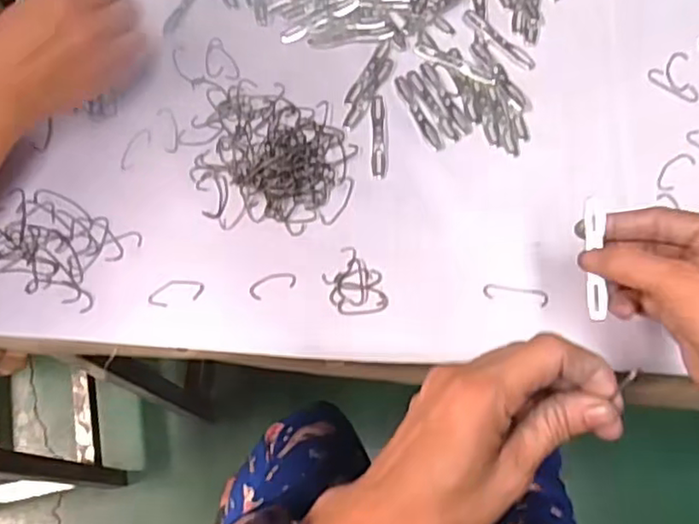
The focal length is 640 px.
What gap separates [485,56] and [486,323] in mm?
216

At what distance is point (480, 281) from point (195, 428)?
2.751 feet

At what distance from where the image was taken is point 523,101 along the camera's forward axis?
0.495 m

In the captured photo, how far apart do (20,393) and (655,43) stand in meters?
1.174

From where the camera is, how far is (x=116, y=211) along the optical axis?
47.0 centimetres

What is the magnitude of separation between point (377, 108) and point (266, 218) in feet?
0.400

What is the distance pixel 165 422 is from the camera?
1154 millimetres

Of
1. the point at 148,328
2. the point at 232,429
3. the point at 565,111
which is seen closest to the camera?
the point at 148,328

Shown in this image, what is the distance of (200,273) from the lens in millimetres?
452

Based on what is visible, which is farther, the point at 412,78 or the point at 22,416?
the point at 22,416

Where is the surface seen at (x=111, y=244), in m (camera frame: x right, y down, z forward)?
(-0.174, -0.013, 0.461)

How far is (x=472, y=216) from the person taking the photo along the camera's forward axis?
469 mm

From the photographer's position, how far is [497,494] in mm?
264

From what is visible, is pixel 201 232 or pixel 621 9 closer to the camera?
pixel 201 232

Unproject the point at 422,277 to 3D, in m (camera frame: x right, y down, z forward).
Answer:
(0.051, 0.011, 0.452)

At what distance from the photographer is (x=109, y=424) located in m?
1.099

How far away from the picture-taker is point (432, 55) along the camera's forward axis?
1.681 ft

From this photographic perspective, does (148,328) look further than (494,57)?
No

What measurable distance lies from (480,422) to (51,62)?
347mm

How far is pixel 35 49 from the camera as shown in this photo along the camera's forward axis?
40.4 cm

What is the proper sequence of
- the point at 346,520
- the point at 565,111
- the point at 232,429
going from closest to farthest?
the point at 346,520 < the point at 565,111 < the point at 232,429

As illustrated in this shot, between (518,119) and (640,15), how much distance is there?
0.143 meters

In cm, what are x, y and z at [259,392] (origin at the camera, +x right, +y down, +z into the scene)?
(-16.1, 23.1, 113.0)
